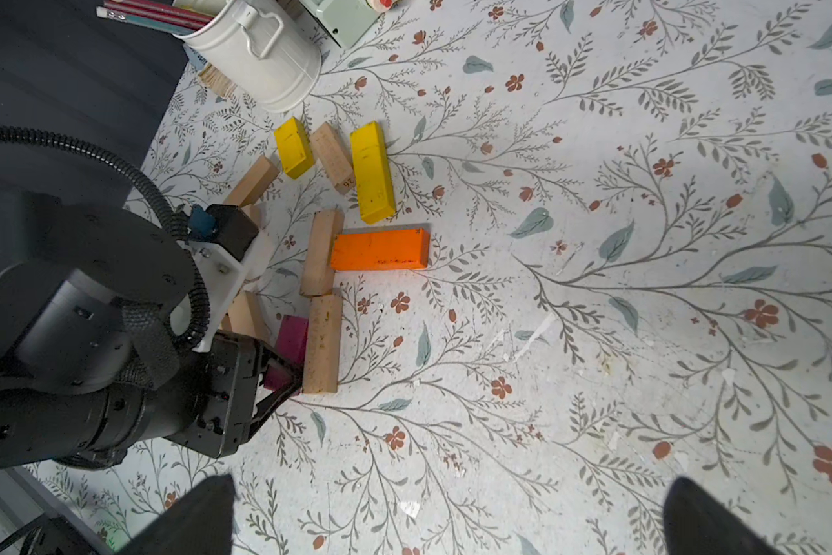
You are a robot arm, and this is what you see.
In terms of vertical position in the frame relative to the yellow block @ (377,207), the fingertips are further down.
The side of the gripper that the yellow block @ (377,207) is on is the left.
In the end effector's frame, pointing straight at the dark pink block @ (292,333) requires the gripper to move down.
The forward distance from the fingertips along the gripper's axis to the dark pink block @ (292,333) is 24.7 centimeters.
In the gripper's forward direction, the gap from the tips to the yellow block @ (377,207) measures 29.2 centimeters.
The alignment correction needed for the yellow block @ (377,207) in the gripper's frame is 6.7 centimeters left and 4.6 centimeters down.
